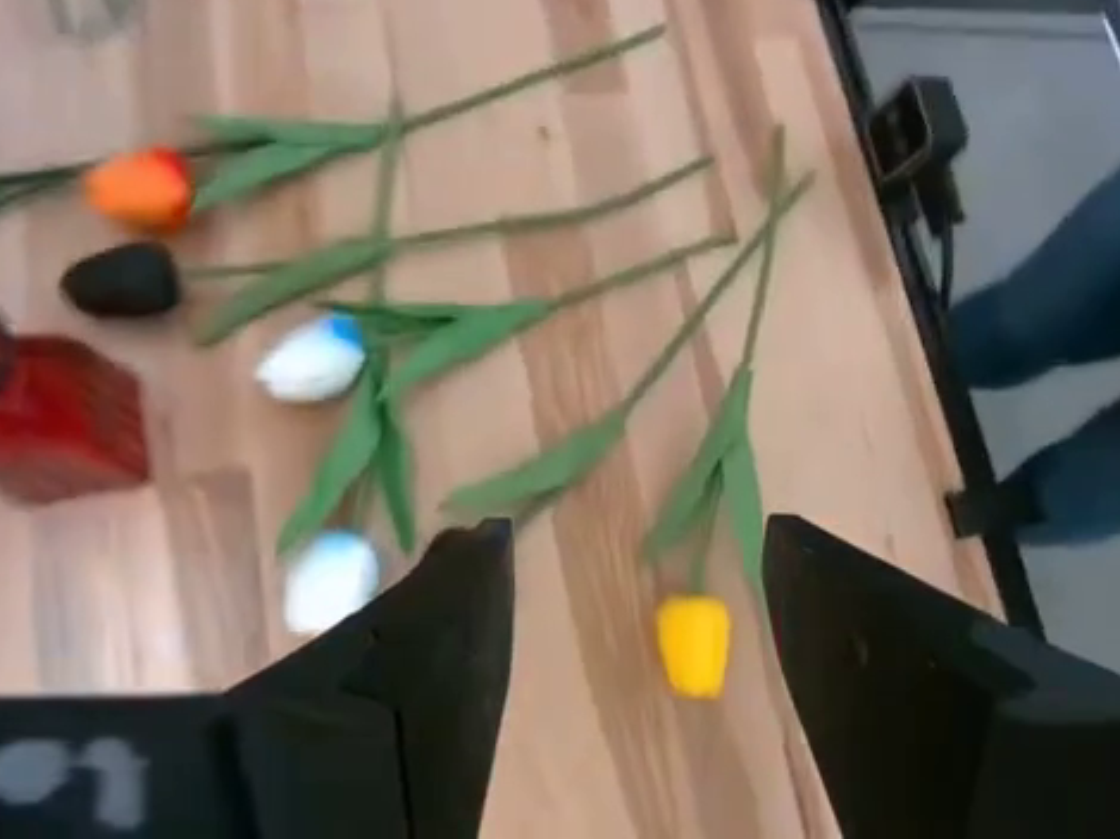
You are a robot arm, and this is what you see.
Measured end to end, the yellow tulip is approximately 4.5 cm.
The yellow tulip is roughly 3.2 cm across.
